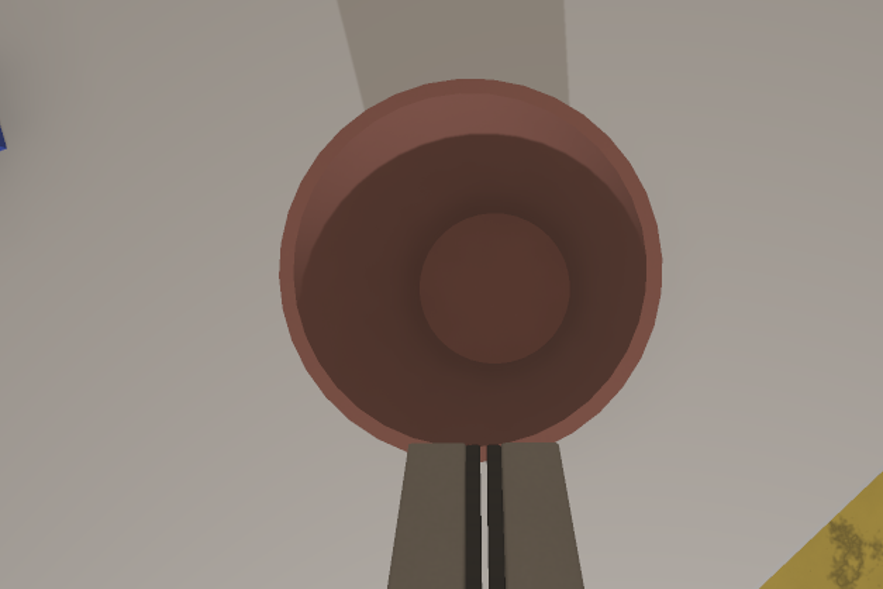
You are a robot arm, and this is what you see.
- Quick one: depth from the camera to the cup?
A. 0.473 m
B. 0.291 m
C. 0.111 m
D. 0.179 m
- B
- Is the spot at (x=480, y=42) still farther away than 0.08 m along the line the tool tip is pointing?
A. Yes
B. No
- A
